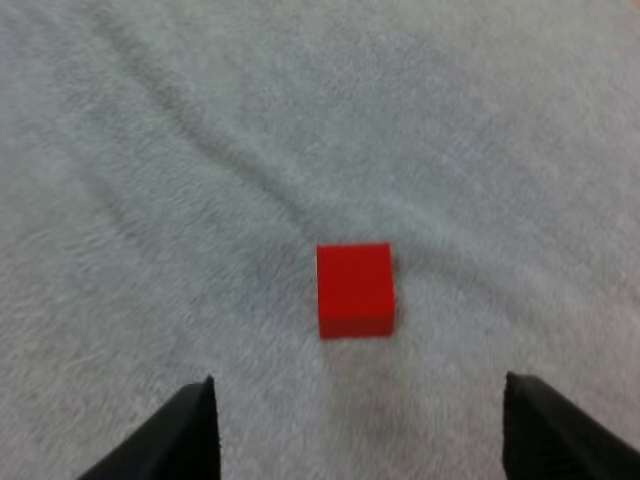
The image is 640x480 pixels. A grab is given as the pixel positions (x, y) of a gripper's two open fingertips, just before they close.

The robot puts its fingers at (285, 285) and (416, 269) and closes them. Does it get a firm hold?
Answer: Yes

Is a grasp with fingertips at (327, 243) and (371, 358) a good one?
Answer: Yes

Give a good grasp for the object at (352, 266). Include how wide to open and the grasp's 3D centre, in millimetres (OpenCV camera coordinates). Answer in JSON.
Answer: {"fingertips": [[298, 299], [407, 294]], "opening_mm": 60, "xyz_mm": [14, 26, 333]}

